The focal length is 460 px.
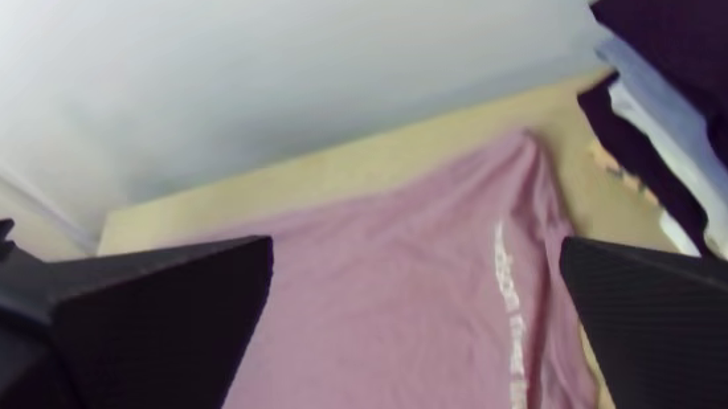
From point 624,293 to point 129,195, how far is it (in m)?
1.03

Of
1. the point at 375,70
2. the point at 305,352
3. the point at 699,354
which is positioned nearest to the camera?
the point at 699,354

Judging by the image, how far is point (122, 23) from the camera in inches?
19.85

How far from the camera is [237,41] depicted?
1.744 feet

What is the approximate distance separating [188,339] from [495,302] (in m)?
0.34

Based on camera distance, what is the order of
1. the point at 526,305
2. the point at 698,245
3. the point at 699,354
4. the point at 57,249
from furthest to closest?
the point at 57,249 > the point at 526,305 > the point at 698,245 > the point at 699,354

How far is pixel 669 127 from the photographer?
246 mm

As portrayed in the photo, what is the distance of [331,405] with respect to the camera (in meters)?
0.42

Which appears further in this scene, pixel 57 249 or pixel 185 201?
pixel 57 249

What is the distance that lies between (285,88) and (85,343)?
1.907 feet

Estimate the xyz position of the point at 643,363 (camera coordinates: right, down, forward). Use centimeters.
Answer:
(4.8, 3.0, 6.6)

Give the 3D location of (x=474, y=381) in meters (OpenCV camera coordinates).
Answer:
(0.087, 0.151, 0.353)

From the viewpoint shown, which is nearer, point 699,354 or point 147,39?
point 699,354

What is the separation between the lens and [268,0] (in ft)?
1.55

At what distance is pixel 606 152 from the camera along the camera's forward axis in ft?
1.09

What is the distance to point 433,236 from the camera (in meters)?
0.43

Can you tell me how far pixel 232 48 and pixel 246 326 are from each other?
52.1cm

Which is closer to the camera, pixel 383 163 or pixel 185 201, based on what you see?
pixel 383 163

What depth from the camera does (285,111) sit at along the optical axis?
2.111ft

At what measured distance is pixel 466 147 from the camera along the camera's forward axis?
45.5 cm

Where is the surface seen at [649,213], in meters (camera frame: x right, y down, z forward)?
(0.231, 0.015, 0.321)

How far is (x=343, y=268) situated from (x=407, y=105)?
0.26 meters

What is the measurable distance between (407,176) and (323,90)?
196 millimetres
